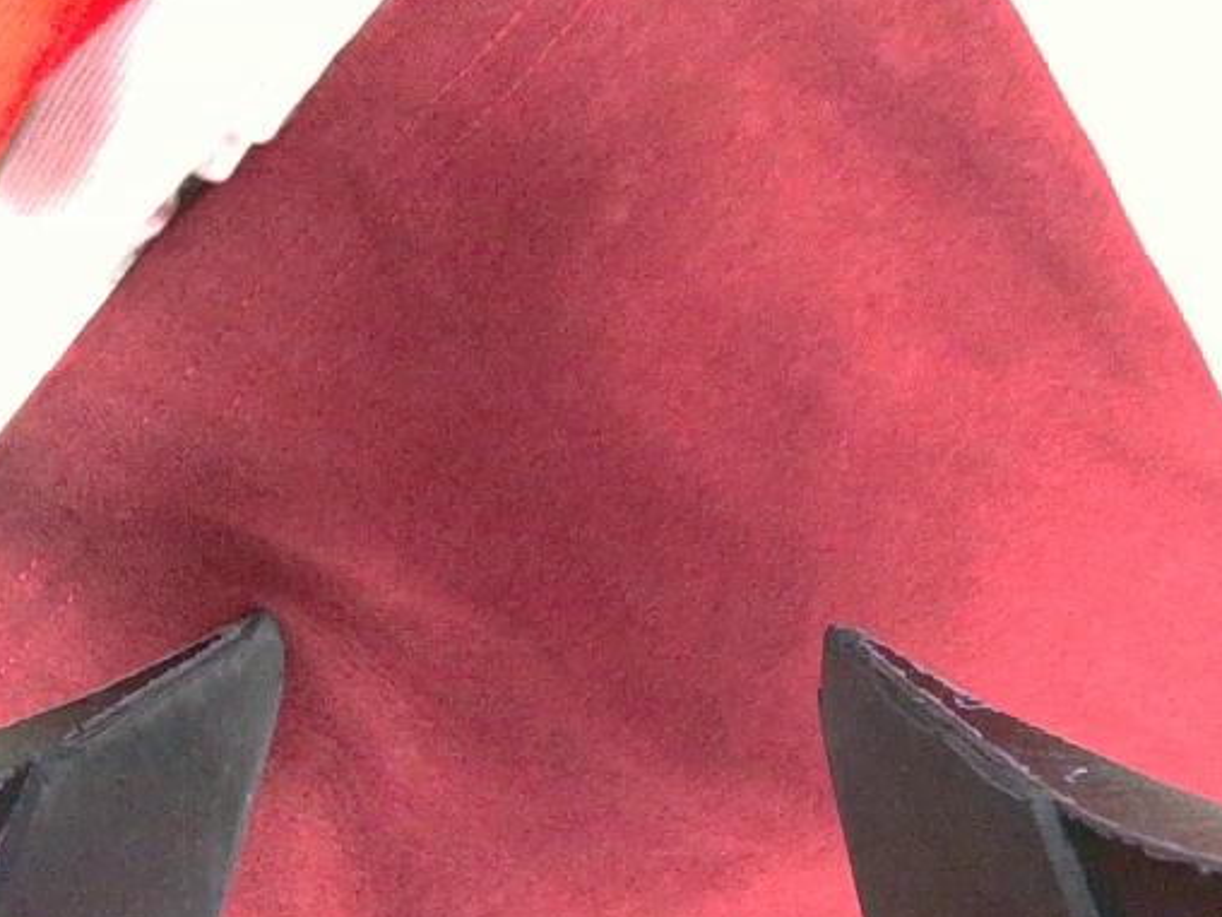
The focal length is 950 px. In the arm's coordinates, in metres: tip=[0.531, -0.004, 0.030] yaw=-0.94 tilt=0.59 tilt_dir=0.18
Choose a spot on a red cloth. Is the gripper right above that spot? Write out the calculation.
Red cloth: at (679, 309)
Where the gripper would land: (528, 609)
Offset right in the picture ≈ 0.024 m
Offset up in the picture ≈ 0.050 m
Picture right, in the arm's axes = (cos(yaw), sin(yaw)) = (cos(-0.94), sin(-0.94)) = (0.590, -0.808)
Picture up, in the arm's axes = (-sin(yaw), cos(yaw)) = (0.808, 0.590)
Move = offset right · picture right + offset up · picture up = 0.024 · (0.590, -0.808) + 0.050 · (0.808, 0.590) = (0.055, 0.010) m
Target = tip + move = (0.531, -0.004) + (0.055, 0.010) = (0.586, 0.006) m
Length of the move = √(0.055² + 0.010²) = 0.056 m
Lined up (within 0.02 m)? 0.056 ≥ 0.02, so no
